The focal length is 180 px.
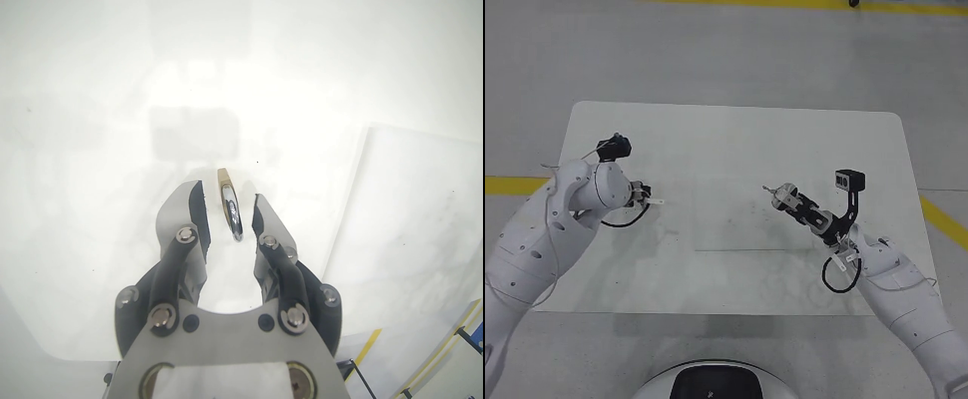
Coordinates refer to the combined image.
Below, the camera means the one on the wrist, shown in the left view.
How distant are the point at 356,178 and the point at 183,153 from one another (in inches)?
6.81

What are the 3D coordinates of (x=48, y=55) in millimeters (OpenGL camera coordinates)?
(-136, 106, -116)

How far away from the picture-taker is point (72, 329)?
220 mm

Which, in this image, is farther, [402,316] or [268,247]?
[402,316]

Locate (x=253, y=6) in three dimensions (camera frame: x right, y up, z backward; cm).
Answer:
(1.4, 13.9, -12.1)

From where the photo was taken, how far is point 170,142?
0.150 metres

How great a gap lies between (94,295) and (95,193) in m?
0.132

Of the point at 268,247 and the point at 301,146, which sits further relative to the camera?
the point at 301,146

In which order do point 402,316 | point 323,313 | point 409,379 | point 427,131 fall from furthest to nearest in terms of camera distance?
1. point 409,379
2. point 402,316
3. point 427,131
4. point 323,313

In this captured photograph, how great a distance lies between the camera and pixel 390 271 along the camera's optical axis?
249 millimetres

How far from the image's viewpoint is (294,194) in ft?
0.598

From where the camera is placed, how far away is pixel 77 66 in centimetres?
12.2

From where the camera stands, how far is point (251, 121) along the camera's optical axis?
15.2 cm

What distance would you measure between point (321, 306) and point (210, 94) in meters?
0.153

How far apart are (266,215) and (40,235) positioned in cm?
22.0

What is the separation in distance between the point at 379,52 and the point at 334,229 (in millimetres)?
173

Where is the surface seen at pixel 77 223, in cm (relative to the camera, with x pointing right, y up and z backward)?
(-15.0, -2.3, -16.6)

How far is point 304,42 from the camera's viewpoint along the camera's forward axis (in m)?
0.133

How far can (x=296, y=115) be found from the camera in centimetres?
15.4

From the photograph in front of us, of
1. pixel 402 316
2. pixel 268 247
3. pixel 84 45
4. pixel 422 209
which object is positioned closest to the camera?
pixel 268 247

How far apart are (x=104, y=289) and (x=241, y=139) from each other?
224 millimetres

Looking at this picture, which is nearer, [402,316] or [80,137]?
[80,137]

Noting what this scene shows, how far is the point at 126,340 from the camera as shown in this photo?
0.060 meters
